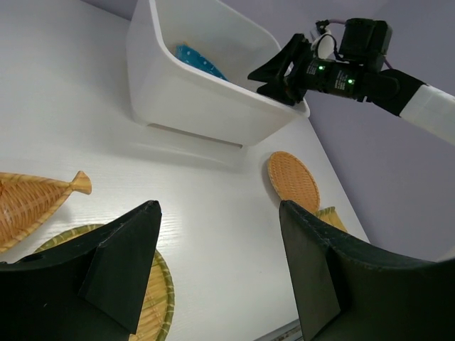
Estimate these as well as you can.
left shift needed to align gripper with the white plastic bin @ (174, 95)? (Y/N) Answer: Y
Distance from the end of the fingers to the fish-shaped woven plate @ (30, 199), please. Measure in mm. Answer: 273 millimeters
What about the green-rimmed plate @ (157, 314), within 400 millimeters of the jaw tips? (Y/N) Answer: Y
How far does the hand need to go straight ahead to be even with the white plastic bin @ (174, 95) (mm)? Answer: 290 millimeters
